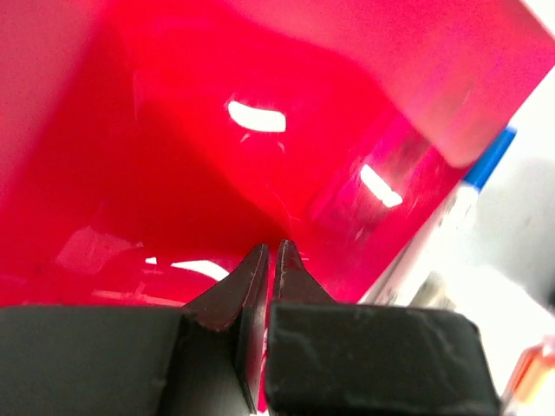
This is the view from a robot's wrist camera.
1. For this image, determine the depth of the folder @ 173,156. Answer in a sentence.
In this image, the depth of the folder @ 173,156 is roughly 5.1 in.
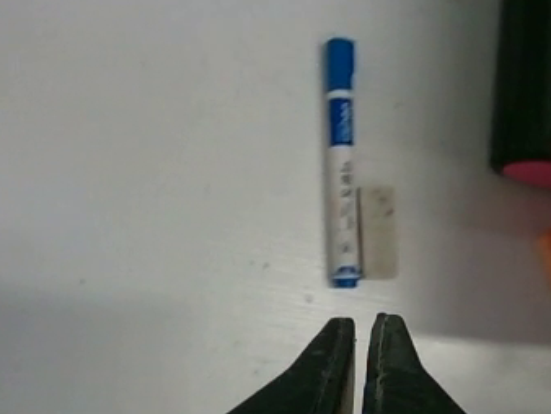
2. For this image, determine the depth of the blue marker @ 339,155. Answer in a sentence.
In this image, the depth of the blue marker @ 339,155 is roughly 14.2 in.
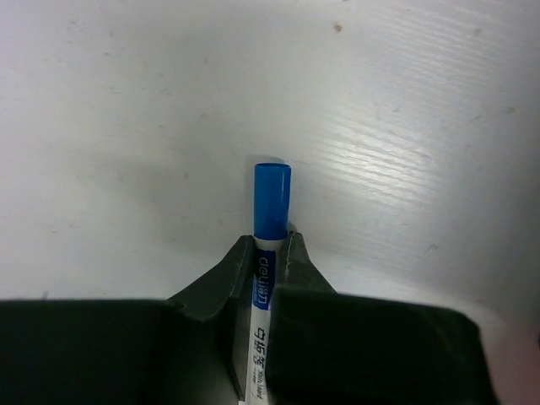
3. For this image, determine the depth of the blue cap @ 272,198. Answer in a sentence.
In this image, the depth of the blue cap @ 272,198 is roughly 5.3 in.
